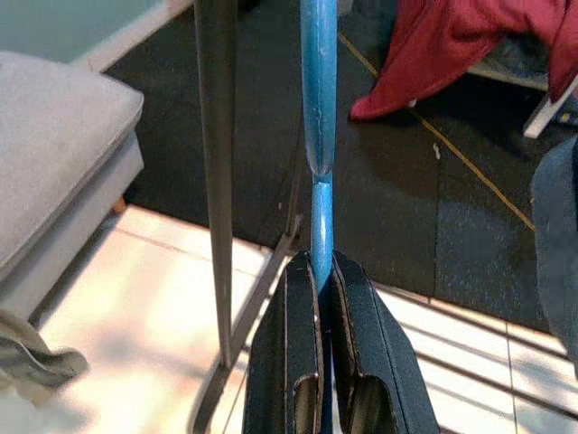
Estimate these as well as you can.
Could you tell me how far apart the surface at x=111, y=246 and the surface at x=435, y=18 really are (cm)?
roughly 101.6 cm
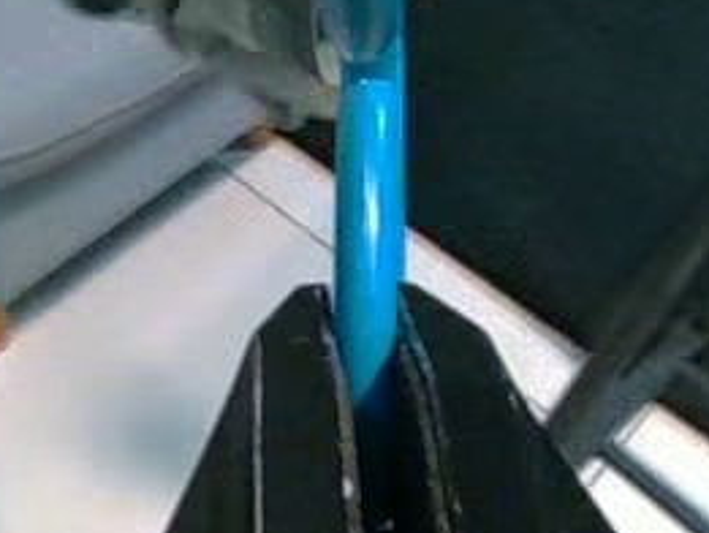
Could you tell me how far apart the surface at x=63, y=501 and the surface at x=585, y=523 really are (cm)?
roughly 80.6 cm
